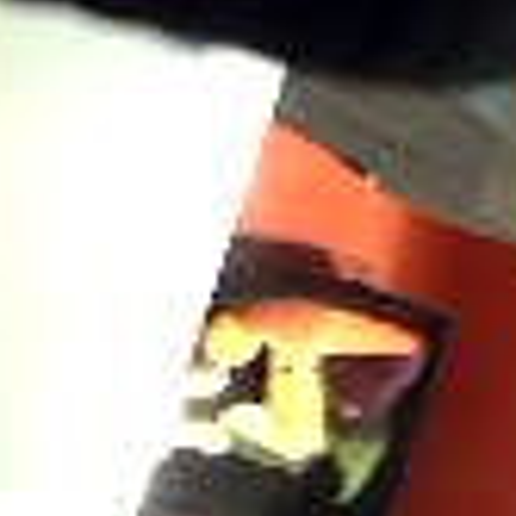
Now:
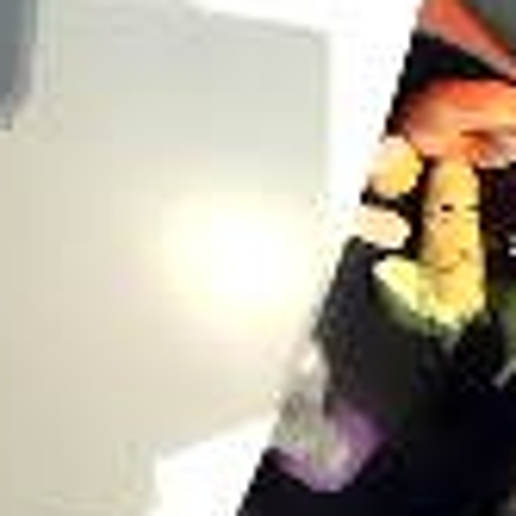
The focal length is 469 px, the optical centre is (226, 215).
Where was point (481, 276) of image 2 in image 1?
[322, 424]
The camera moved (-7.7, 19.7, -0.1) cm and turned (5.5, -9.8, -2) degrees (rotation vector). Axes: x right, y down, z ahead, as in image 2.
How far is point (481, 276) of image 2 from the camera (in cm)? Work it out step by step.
Match in image 1: (322, 424)
Lens distortion: too large to triangulate
Estimated depth ~ 39.6 cm
